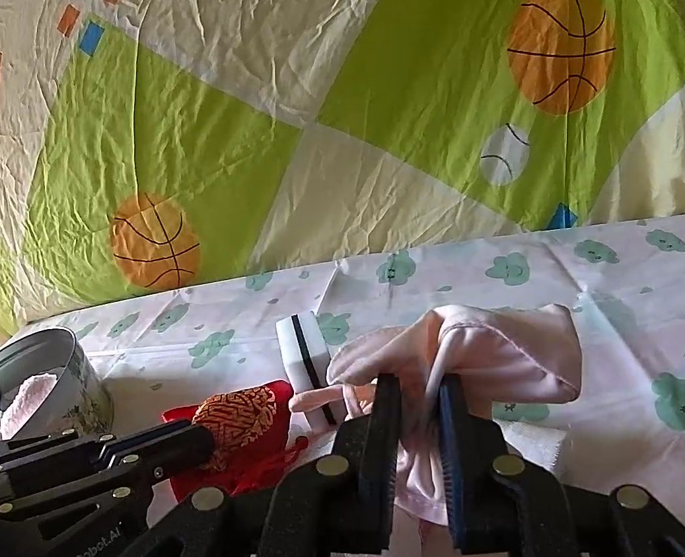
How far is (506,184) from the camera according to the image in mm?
427

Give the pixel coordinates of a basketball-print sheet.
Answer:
(344, 58)

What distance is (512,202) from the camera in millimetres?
434

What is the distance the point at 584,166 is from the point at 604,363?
0.281 m

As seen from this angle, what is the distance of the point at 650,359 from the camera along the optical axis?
0.203 m

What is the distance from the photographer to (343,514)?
0.228 ft

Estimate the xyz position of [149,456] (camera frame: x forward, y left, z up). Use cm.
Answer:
(14.8, 8.5, -7.4)

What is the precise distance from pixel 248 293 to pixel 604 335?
386 millimetres

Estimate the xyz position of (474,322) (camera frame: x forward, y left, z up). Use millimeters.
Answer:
(115, -39, -13)

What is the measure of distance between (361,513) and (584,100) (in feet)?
1.525

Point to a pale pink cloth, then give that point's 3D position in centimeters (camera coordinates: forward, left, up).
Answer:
[496, 352], at (11.2, -4.5, -2.2)

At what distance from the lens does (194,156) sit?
0.444m

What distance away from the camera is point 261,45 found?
38.2 cm

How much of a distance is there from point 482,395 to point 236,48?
425 millimetres

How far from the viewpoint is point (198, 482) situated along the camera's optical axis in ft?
0.552

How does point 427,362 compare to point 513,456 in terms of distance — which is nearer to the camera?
point 513,456

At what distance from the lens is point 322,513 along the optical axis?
2.64 inches

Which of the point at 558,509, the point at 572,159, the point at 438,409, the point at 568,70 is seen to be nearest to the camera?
the point at 558,509

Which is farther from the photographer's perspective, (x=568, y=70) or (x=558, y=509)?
(x=568, y=70)
